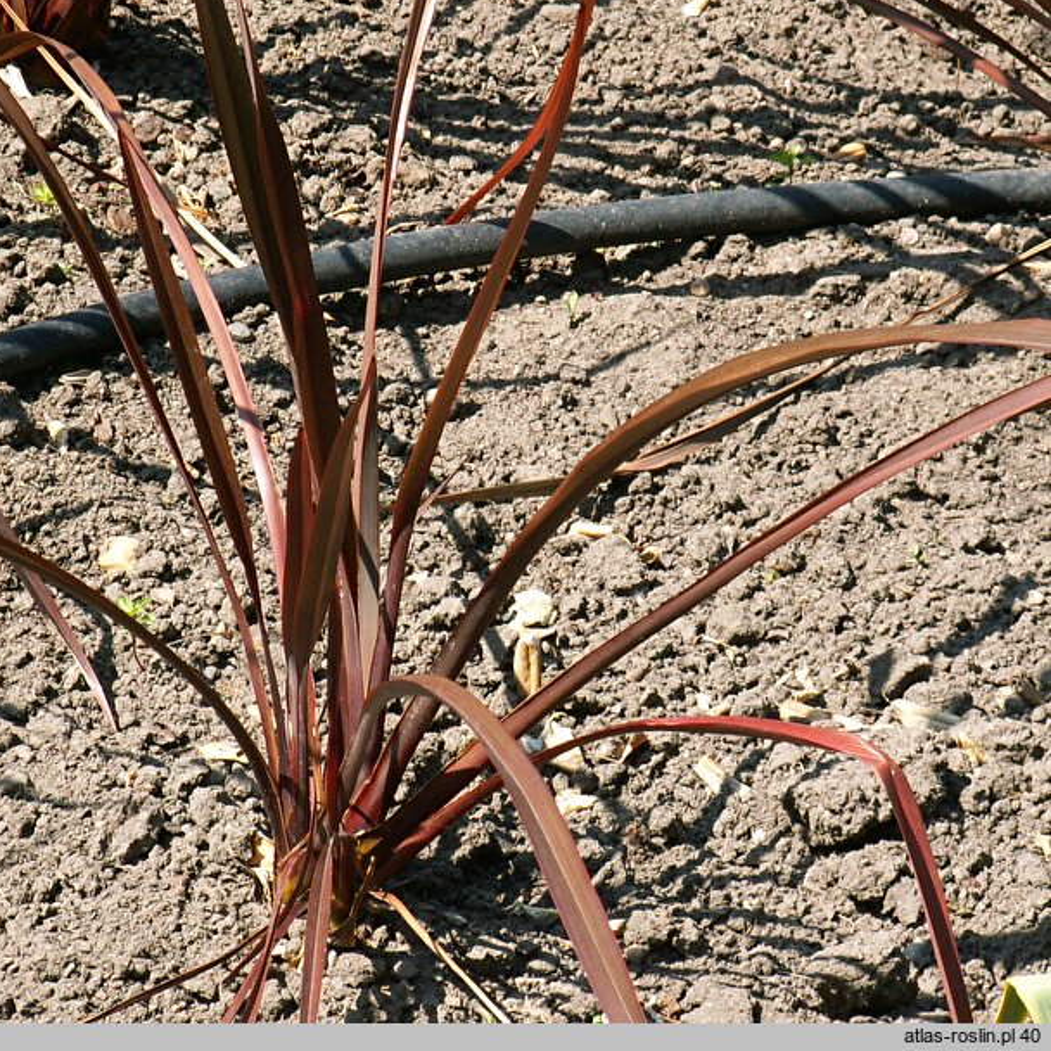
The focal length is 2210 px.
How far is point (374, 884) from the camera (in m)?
1.053
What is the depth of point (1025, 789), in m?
1.116
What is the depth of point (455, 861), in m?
1.107
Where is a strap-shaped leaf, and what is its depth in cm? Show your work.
Position in the image: (816, 742)
Endpoints: (562, 742), (936, 866)
Size in pixels = √((936 - 562)² + (866 - 742)²) = 394 px
Real size ≈ 15.5 cm
Depth = focal length × real size / size in pixels = 2210 × 15.5 / 394 = 86.9 cm
